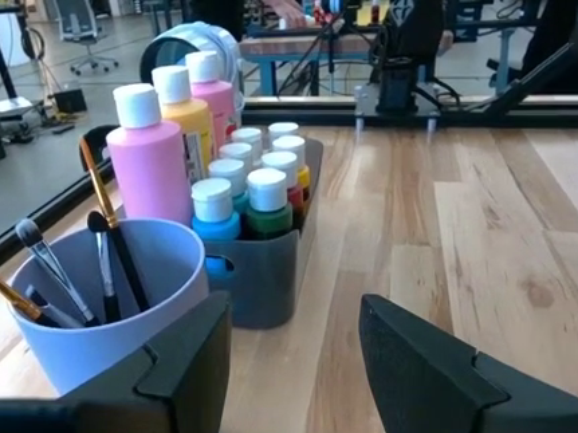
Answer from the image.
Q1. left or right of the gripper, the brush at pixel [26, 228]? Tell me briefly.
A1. In this image, the brush at pixel [26, 228] sits on the gripper's left.

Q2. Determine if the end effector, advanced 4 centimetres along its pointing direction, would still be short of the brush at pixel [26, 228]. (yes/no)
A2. yes

